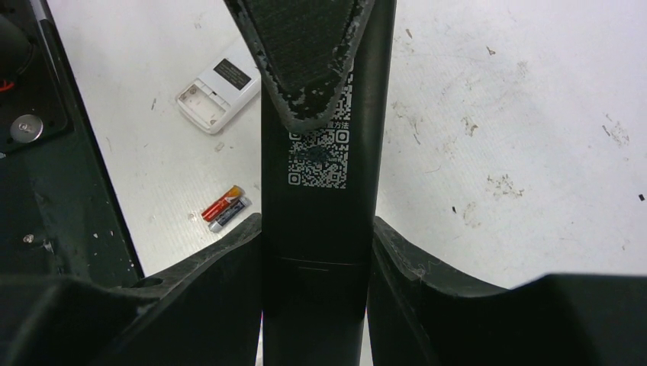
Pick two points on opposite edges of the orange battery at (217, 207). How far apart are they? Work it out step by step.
True size: about 4.4 cm
Opposite edges: (204, 219), (241, 188)
Apparent size = sqrt((241 - 204)^2 + (219 - 188)^2) = 48 px
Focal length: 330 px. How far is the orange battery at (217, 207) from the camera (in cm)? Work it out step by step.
Depth = focal length * true size / apparent size = 330 * 4.4 / 48 = 30.3 cm
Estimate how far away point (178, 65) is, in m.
0.35
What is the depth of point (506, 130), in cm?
34.3
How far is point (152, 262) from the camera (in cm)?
30.4
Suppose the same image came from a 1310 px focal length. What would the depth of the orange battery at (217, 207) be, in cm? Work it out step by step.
Depth = focal length * true size / apparent size = 1310 * 4.4 / 48 = 120.1 cm
